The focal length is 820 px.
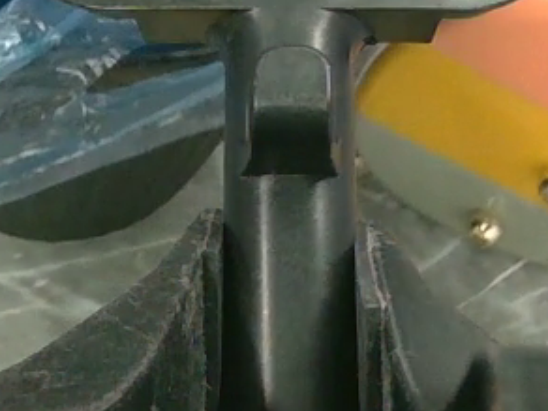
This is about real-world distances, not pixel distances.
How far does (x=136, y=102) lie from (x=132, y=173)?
0.177 metres

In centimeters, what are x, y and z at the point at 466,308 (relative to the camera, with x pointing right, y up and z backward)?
(12.6, -6.7, -53.1)

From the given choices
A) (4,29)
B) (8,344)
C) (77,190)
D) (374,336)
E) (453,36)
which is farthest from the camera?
(8,344)

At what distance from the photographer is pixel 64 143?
0.703 ft

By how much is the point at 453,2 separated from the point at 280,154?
0.042m

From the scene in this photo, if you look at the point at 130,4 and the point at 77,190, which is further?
the point at 77,190

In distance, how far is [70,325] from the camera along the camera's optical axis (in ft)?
1.518

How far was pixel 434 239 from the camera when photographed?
54.0 cm

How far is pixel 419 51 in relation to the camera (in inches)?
14.75

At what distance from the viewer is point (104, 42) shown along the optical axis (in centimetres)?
21.4

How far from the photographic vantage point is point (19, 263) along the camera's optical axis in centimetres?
46.5

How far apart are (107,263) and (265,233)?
36.3 cm

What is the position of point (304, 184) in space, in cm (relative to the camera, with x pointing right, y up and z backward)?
(0.5, 0.3, -12.9)

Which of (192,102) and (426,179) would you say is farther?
(426,179)

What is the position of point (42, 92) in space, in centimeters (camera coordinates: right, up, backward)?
(-5.9, 2.9, -21.1)

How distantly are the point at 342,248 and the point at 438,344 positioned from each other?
4.1cm

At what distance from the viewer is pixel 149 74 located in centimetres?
21.5

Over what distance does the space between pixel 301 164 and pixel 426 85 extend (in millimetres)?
280

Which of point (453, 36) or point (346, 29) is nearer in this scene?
point (346, 29)

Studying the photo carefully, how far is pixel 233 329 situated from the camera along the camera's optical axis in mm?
126

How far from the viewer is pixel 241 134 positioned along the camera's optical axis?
13.6 centimetres

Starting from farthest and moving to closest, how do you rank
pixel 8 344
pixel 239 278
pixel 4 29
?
pixel 8 344
pixel 4 29
pixel 239 278

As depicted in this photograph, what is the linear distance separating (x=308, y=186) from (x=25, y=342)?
361mm
